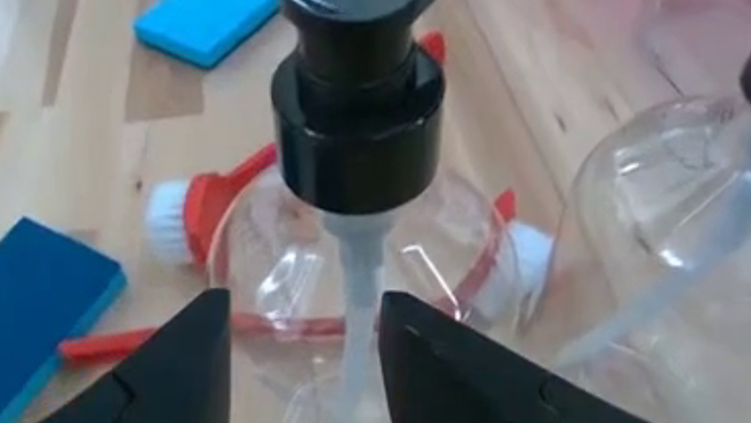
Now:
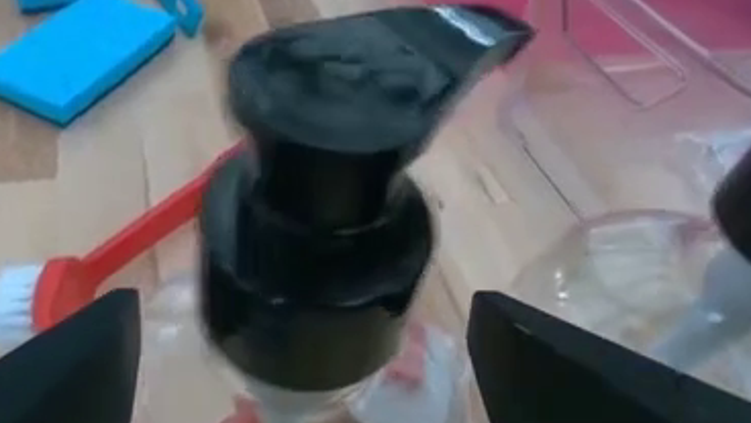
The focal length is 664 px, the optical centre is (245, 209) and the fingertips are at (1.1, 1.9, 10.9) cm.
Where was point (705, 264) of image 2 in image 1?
[743, 131]
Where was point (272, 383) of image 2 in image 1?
[335, 212]
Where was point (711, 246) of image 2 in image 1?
[748, 113]
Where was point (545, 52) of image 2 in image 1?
out of view
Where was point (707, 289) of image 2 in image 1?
[746, 152]
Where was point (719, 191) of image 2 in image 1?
[747, 61]
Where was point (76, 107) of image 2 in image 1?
[219, 52]
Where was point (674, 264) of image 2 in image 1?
[720, 135]
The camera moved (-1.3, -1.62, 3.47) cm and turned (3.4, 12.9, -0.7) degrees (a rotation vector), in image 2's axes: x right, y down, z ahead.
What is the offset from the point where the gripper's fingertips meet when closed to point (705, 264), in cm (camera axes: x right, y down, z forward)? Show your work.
Same point in image 1: (743, 131)
Lens distortion: small
Corrected for the turn = (743, 131) rotated by (-3.4, -12.9, 0.7) degrees = (539, 183)
Shift in x = 539 - 705 = -166 px
Pixels from centre = 539 - 245 = 294 px
Depth = (focal length · move right - pixels from centre · move ahead) / shift = (664 · (-1.3) - 294 · 3.47) / (-166) = (-863.2 - 1020.18) / (-166) = -1883.38 / (-166) = 11.3 cm
Right of the camera = (x - centre x) · depth / focal length = (705 - 245) · 11.3 / 664 = 7.8 cm
Down from the camera = (y - centre y) · depth / focal length = (264 - 209) · 11.3 / 664 = 0.9 cm
Offset = (right, down, depth) - fingertips = (7.8, 0.9, 11.3) - (1.1, 1.9, 10.9) = (6.7, -1.0, 0.4) cm
Would closing now pinch that exact spot? no
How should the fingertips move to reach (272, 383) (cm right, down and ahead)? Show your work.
Same point in image 1: (335, 212)
Lens distortion: small
Corrected for the turn = (335, 212) rotated by (-3.4, -12.9, 0.7) degrees = (184, 252)
Shift in y = 252 - 383 = -131 px
Pixels from centre = 252 - 209 = 43 px
Depth = (focal length · move down - pixels from centre · move ahead) / shift = (664 · (-1.62) - 43 · 3.47) / (-131) = (-1075.68 - 149.21) / (-131) = -1224.89 / (-131) = 9.4 cm
Right of the camera = (x - centre x) · depth / focal length = (272 - 245) · 9.4 / 664 = 0.4 cm
Down from the camera = (y - centre y) · depth / focal length = (383 - 209) · 9.4 / 664 = 2.5 cm
Offset = (right, down, depth) - fingertips = (0.4, 2.5, 9.4) - (1.1, 1.9, 10.9) = (-0.7, 0.6, -1.5) cm
Would closing now pinch that exact spot? yes
